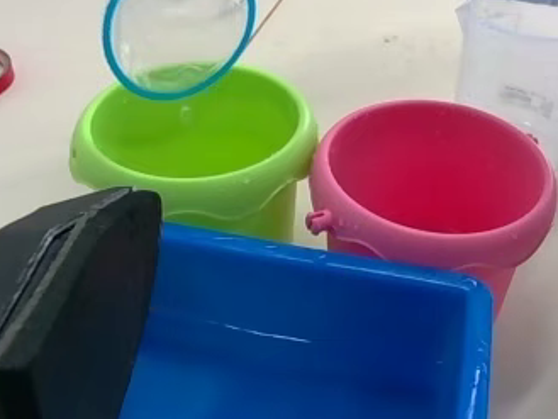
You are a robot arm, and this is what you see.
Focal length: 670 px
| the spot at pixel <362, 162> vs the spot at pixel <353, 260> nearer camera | The spot at pixel <353, 260>. |
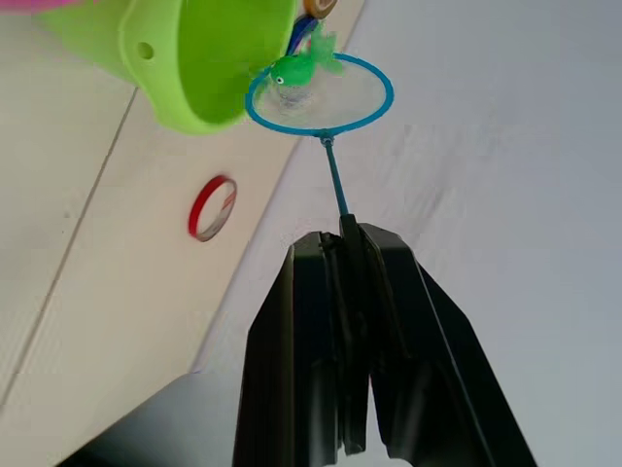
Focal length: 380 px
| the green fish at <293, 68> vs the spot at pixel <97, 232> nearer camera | The green fish at <293, 68>. |
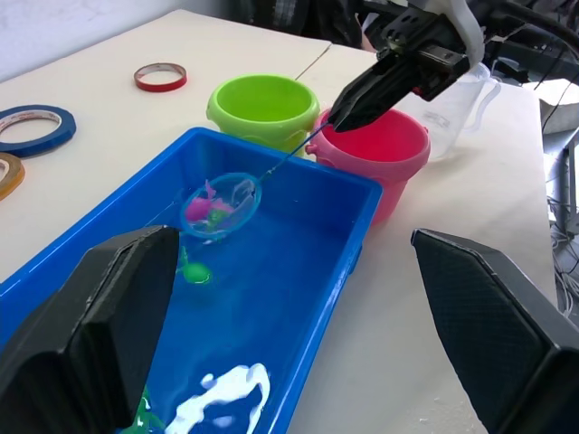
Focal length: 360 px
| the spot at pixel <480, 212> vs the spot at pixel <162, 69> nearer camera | The spot at pixel <480, 212>. |
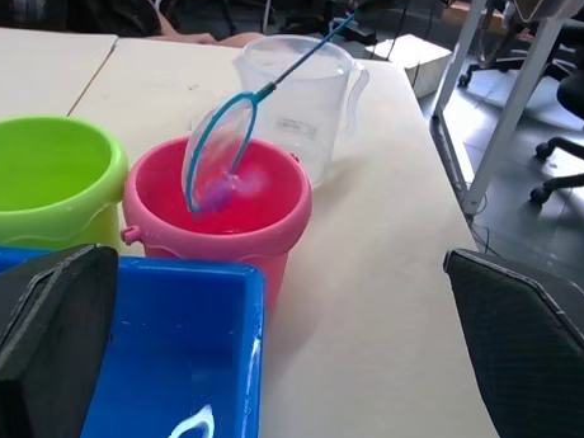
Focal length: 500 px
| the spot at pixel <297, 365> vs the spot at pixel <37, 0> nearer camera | The spot at pixel <297, 365>. |
